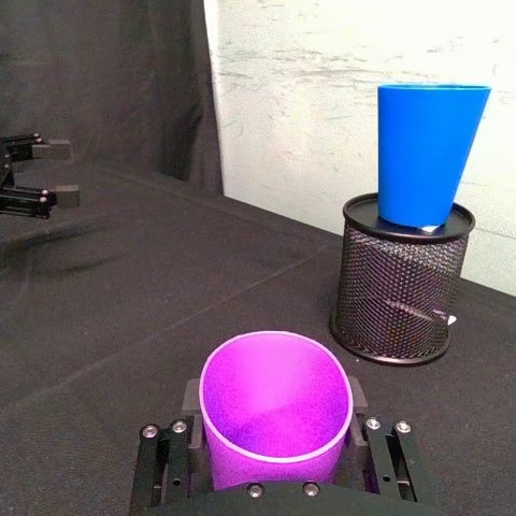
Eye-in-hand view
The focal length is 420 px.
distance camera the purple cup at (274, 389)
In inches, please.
It's roughly 6.7in from the lens.

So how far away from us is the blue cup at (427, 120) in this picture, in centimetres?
About 23.4cm.

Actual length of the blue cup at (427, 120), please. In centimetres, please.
Around 8.6cm long.

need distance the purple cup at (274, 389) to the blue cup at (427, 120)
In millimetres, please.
The distance is about 170mm.

